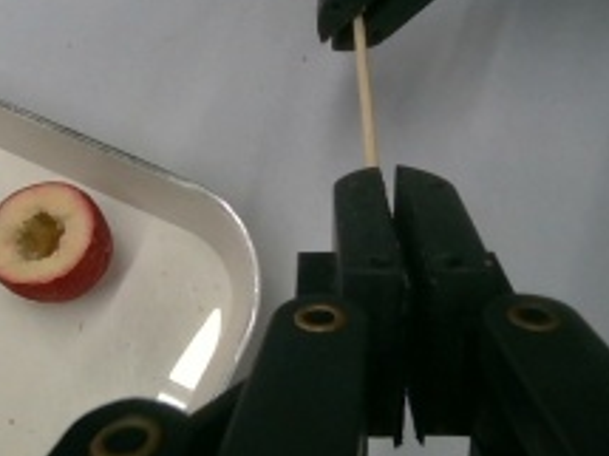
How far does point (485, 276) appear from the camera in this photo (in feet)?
0.24

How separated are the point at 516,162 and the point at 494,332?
0.393 ft

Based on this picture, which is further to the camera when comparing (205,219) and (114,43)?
(114,43)

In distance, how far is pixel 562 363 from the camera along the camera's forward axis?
0.201 feet

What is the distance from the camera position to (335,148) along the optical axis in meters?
0.18

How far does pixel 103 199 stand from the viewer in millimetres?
173

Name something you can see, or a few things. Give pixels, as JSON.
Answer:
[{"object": "thin wooden skewer", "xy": [366, 97]}]

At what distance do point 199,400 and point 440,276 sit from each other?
0.320ft

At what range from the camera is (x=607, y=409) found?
0.182ft

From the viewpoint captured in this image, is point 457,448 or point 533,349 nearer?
point 533,349

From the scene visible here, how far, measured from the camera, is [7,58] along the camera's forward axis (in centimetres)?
19.4

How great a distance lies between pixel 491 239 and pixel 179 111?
9.8 centimetres

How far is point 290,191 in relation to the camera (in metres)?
0.17

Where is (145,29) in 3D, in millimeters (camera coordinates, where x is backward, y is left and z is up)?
(-195, 51, 64)

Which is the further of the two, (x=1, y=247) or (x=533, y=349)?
(x=1, y=247)

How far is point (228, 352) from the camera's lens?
153mm

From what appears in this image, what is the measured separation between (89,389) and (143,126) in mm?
76

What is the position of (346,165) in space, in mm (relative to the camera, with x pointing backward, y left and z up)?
(-177, -12, 18)
